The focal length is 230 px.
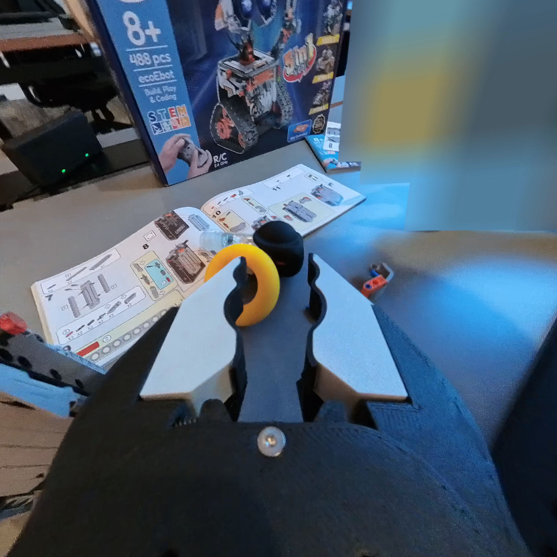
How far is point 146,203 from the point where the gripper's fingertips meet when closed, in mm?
251

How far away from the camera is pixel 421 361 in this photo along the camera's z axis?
71mm

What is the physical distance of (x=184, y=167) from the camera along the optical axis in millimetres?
331

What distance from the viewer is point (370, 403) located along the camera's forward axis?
0.061 meters

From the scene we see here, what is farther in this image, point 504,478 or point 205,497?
point 504,478

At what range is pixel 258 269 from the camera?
0.182 metres

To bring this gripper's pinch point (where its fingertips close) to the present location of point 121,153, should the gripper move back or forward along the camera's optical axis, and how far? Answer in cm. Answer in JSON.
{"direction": "forward", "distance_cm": 24.6}

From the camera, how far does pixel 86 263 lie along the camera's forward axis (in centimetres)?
24.2

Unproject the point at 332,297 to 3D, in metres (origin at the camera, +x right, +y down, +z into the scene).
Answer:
(0.023, 0.008, 0.097)

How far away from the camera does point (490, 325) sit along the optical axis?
0.664 feet

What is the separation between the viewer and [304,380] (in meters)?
0.172

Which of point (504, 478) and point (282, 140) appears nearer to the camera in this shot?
point (504, 478)

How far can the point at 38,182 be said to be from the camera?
31.8 centimetres

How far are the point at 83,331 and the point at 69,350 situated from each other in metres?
0.016

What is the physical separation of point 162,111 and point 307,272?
0.253m

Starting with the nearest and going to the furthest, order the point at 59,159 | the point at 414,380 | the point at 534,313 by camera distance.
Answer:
1. the point at 414,380
2. the point at 534,313
3. the point at 59,159

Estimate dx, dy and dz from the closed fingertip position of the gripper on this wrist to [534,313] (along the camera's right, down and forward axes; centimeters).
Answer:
(23.0, 4.5, 5.7)

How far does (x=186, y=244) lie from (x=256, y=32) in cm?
26.9

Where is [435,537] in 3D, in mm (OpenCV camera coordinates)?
(26, 42, 38)

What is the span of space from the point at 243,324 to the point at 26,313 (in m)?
0.196

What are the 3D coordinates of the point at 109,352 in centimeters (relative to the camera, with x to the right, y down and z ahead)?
(-13.4, 5.9, 18.4)

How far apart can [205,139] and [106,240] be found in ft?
0.608

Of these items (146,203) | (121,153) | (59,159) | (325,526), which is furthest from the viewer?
(121,153)

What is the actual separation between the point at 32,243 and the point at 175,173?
0.182 meters

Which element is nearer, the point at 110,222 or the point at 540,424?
the point at 540,424

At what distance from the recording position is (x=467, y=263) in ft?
0.808

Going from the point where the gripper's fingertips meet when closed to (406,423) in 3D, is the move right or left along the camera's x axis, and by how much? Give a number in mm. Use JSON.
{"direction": "right", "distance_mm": 32}
